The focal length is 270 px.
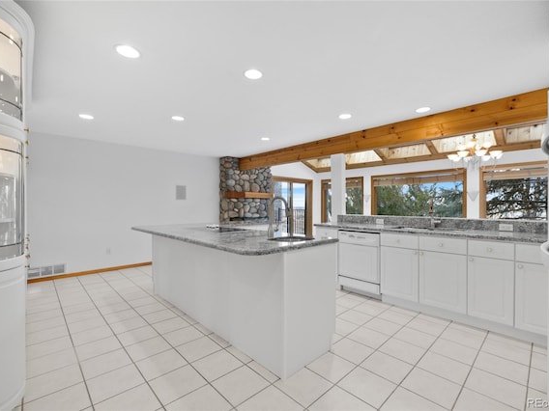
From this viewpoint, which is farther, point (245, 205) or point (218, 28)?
point (245, 205)

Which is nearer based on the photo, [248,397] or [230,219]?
[248,397]

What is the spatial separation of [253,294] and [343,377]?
858 millimetres

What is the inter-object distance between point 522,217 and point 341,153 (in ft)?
14.3

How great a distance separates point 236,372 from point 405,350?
1.40m

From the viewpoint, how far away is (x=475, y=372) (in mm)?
1928

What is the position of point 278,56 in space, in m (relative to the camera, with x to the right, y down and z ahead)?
(0.04, -1.16, 2.11)

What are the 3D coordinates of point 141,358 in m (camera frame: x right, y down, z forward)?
(-1.06, 1.23, 2.20)

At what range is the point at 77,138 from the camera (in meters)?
4.81

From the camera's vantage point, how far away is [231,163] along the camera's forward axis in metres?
6.54

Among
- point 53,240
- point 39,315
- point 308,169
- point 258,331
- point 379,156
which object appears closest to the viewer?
point 258,331

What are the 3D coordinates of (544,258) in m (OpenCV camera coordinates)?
(0.75, 0.15, 0.73)

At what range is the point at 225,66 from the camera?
7.44 ft

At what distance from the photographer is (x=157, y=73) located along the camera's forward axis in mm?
2410

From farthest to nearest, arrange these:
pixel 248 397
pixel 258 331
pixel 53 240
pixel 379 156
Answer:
pixel 379 156 → pixel 53 240 → pixel 258 331 → pixel 248 397

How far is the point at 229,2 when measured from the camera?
156 cm

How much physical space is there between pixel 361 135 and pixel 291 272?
9.72 ft

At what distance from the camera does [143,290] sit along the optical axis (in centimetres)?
396

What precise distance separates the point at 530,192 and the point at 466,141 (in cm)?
172

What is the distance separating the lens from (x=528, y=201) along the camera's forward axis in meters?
5.51

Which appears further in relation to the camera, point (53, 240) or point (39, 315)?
point (53, 240)

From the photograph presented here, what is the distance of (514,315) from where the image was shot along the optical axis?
238cm

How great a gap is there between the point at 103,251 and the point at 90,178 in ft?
4.49
